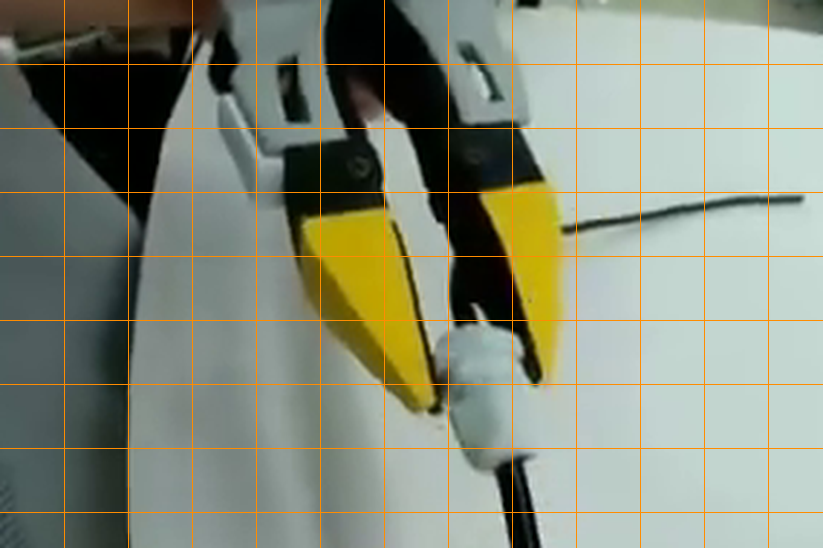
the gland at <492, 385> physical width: 1.9 centimetres
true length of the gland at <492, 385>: 3.2 centimetres
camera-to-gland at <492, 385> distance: 12.9 centimetres
